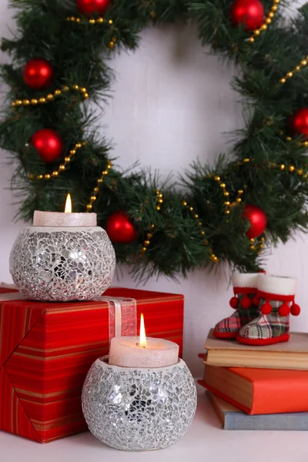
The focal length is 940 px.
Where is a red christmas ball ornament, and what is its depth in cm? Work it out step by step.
Location: (255, 220)
Endpoints: (251, 204), (257, 236)
Size in pixels = √((257 − 251)² + (236 − 204)²) = 33 px
True size ≈ 4.0 cm
Depth = focal length × true size ÷ size in pixels = 940 × 4.0 ÷ 33 = 113.9 cm
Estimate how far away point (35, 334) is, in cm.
89.9
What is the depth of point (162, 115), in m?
1.226
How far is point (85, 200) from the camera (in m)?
1.170
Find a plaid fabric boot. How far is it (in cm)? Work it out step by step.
Location: (272, 312)
Endpoints: (258, 344), (286, 277)
Size in pixels = √((286 − 258)² + (344 − 277)²) = 73 px
True size ≈ 7.9 cm
Depth = focal length × true size ÷ size in pixels = 940 × 7.9 ÷ 73 = 101.7 cm
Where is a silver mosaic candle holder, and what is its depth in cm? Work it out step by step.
Location: (138, 404)
Endpoints: (83, 404), (195, 406)
Size in pixels = √((195 − 83)² + (406 − 404)²) = 112 px
True size ≈ 10.4 cm
Depth = focal length × true size ÷ size in pixels = 940 × 10.4 ÷ 112 = 87.3 cm
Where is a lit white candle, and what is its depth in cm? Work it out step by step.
Location: (142, 351)
Endpoints: (110, 349), (178, 353)
Size in pixels = √((178 − 110)² + (353 − 349)²) = 68 px
True size ≈ 6.4 cm
Depth = focal length × true size ÷ size in pixels = 940 × 6.4 ÷ 68 = 88.5 cm
